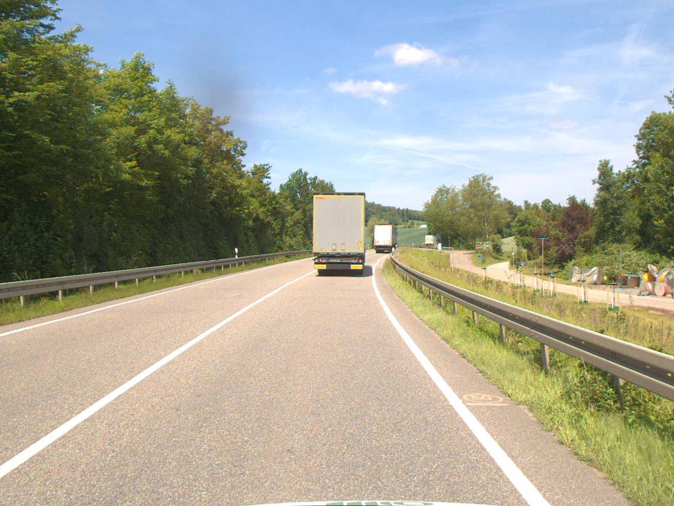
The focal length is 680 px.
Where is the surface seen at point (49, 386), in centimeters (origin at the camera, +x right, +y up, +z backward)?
(-317, -140, -756)

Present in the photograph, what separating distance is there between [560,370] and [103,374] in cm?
545

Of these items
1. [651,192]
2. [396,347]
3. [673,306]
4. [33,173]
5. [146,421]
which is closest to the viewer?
[146,421]

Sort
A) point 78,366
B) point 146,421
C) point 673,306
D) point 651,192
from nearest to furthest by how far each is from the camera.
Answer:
point 146,421
point 78,366
point 673,306
point 651,192

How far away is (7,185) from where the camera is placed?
21494 mm

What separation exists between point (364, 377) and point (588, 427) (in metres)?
3.04

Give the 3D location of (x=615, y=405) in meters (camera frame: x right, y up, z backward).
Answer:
(2.36, -1.23, -5.76)

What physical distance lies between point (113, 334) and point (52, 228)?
12.9 meters

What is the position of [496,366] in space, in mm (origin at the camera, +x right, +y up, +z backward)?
(1956, -1327, -8319)

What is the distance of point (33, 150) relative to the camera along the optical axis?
21.3 m

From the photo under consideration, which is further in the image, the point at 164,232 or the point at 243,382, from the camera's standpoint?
the point at 164,232

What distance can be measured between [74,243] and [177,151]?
9.26 metres

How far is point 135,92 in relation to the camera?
3145 cm

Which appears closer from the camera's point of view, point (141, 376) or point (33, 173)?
point (141, 376)

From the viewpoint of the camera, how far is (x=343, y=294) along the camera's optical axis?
2140 cm

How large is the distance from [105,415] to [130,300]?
42.1ft

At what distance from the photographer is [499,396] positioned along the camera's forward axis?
7.08 meters

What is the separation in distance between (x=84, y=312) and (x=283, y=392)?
10067 mm

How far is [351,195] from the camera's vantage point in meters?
32.6

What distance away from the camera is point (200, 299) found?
19.1 metres

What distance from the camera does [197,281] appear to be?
28.1 metres

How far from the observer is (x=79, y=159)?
2572 centimetres

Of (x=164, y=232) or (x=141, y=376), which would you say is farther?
(x=164, y=232)
